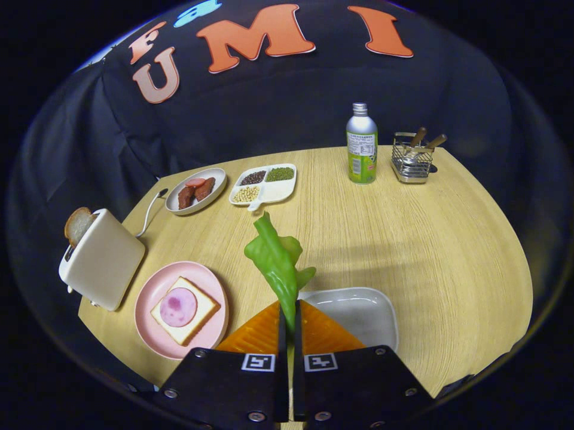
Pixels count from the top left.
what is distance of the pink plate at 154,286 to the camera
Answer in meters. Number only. 0.281
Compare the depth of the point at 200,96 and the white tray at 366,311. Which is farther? point at 200,96
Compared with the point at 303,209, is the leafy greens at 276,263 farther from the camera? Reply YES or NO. NO
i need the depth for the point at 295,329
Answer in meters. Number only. 0.094
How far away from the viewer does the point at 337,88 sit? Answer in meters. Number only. 0.465
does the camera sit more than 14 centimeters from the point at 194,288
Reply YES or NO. YES
